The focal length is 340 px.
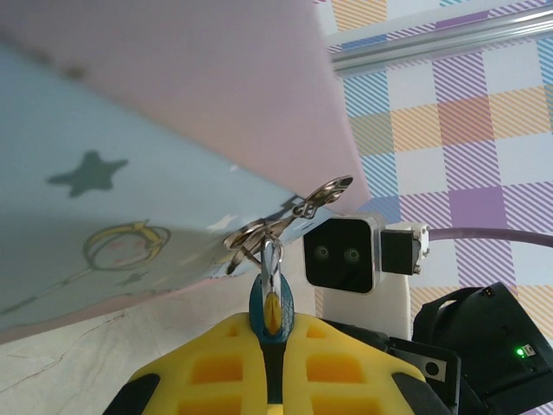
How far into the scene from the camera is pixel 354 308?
196 mm

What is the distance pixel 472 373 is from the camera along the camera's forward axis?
206 millimetres

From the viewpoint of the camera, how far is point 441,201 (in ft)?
2.073

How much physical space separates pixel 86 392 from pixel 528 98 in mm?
770

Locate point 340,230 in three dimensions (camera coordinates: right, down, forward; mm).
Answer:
(38, 12, 184)

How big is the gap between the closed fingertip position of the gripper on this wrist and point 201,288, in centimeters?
16.4

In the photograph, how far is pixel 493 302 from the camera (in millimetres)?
215

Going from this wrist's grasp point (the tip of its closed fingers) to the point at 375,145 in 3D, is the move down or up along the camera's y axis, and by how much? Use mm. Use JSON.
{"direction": "up", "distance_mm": 163}

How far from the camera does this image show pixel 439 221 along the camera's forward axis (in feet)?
2.059

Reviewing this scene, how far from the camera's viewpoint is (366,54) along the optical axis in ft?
2.256

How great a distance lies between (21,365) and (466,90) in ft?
2.479

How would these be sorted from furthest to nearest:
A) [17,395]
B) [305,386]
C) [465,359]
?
[465,359], [17,395], [305,386]

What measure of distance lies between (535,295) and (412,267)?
0.548 meters

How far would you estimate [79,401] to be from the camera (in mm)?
144

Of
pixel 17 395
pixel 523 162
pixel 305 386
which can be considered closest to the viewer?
pixel 305 386

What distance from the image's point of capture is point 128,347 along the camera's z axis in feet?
0.567

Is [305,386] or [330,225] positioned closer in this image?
[305,386]

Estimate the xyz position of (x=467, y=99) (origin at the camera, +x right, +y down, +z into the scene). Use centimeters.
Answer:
(37.4, -20.8, 64.3)

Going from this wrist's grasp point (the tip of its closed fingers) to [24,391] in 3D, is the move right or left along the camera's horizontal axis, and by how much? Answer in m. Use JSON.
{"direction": "left", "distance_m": 0.091}

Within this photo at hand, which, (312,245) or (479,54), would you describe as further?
(479,54)

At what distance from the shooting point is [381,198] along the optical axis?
66.9 centimetres

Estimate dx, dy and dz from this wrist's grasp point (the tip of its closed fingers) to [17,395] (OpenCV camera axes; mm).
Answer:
(-92, 32, 28)

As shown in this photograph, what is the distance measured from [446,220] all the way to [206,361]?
25.52 inches

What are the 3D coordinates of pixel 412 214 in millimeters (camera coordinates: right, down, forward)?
(269, 12, 645)

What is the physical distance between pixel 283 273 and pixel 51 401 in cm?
32.6

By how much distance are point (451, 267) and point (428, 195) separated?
0.138 metres
